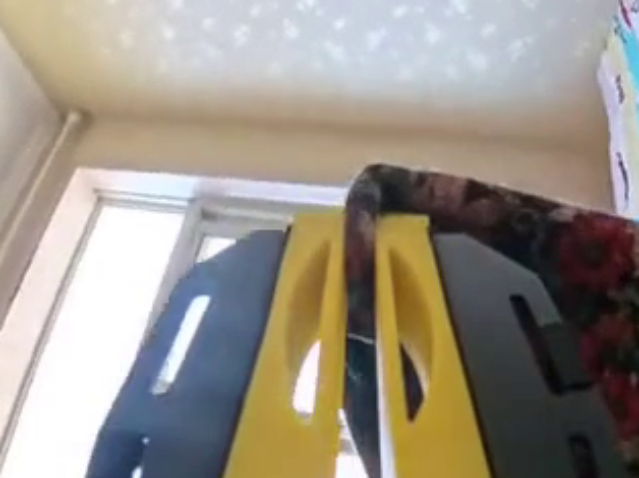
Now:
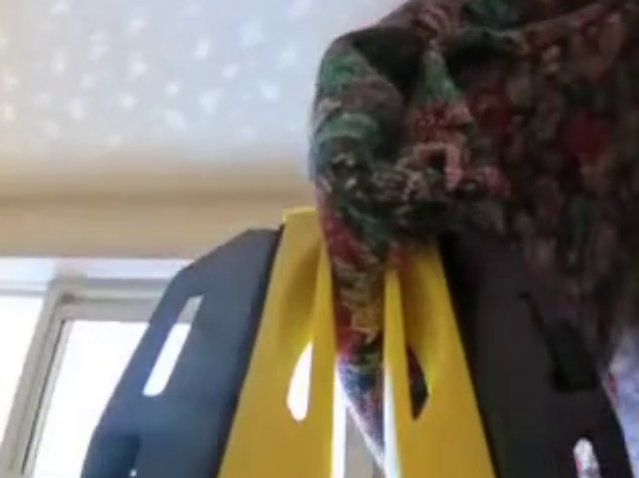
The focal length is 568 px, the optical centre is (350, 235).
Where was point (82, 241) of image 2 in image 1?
[227, 161]
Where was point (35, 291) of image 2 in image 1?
[176, 207]
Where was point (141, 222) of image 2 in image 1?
[288, 148]
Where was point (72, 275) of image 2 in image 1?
[213, 193]
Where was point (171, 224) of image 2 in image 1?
[319, 152]
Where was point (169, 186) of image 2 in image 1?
[319, 115]
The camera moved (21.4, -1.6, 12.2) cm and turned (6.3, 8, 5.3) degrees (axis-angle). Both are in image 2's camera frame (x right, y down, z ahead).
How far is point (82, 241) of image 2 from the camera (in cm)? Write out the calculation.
In image 1: (227, 161)
Lens distortion: too large to triangulate
Depth ~ 203.9 cm
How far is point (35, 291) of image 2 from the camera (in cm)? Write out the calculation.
In image 1: (176, 207)
Lens distortion: too large to triangulate
Depth ~ 215.0 cm
